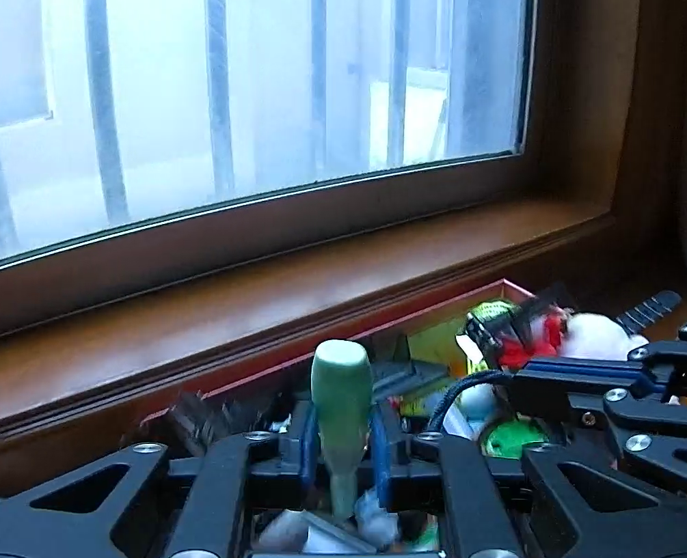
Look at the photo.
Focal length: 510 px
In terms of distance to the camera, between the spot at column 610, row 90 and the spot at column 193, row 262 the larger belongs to the spot at column 610, row 90.
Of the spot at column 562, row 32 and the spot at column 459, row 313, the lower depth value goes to the spot at column 459, row 313.
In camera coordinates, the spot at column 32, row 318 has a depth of 0.32 m.
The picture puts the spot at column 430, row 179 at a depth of 0.49 m.
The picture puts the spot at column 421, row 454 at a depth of 0.11 m.
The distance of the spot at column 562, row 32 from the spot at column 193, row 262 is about 0.47 m.
